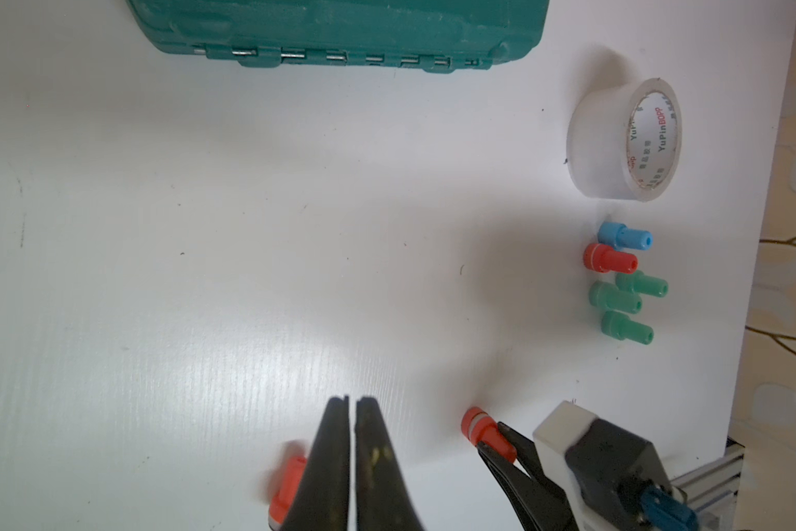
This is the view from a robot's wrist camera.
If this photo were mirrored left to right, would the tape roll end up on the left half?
yes
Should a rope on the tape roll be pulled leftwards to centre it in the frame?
yes
